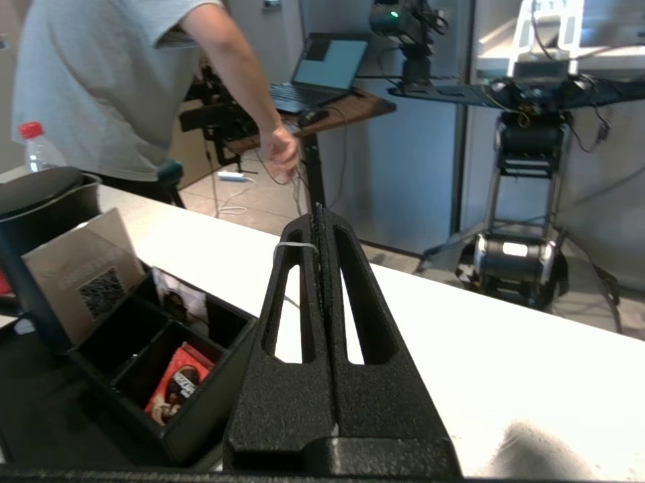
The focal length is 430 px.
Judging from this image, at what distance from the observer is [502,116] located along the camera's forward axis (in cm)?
114.7

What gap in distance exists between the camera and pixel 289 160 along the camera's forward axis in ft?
3.353

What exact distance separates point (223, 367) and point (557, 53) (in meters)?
1.101

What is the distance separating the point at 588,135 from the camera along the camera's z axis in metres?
1.229

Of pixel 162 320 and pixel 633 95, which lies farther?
pixel 633 95

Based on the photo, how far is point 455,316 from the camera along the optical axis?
1.589 ft

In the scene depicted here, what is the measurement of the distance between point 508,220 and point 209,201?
67.60 inches

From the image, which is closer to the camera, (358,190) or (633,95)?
(633,95)

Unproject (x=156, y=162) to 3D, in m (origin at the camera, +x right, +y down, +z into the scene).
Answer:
(-0.465, -0.222, 1.167)

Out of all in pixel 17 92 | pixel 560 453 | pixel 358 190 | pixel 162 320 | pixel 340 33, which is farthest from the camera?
pixel 358 190

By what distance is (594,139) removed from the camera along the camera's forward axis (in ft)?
4.006

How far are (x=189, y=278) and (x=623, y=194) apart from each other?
1.258 meters

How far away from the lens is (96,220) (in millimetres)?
426

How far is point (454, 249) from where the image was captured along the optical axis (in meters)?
1.492

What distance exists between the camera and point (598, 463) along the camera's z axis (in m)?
0.338

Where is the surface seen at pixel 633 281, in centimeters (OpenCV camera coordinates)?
(94.3, 12.2, 140.4)

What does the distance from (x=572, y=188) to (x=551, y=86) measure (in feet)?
1.473

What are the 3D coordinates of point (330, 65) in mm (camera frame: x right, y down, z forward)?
(23, -581, 1433)

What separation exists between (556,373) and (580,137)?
41.22 inches

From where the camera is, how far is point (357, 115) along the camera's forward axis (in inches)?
47.50

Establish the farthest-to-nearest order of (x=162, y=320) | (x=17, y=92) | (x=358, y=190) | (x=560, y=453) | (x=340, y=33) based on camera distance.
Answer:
(x=358, y=190) > (x=340, y=33) > (x=17, y=92) > (x=162, y=320) > (x=560, y=453)

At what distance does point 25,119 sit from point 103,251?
2.618 feet

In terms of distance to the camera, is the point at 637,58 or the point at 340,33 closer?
the point at 637,58
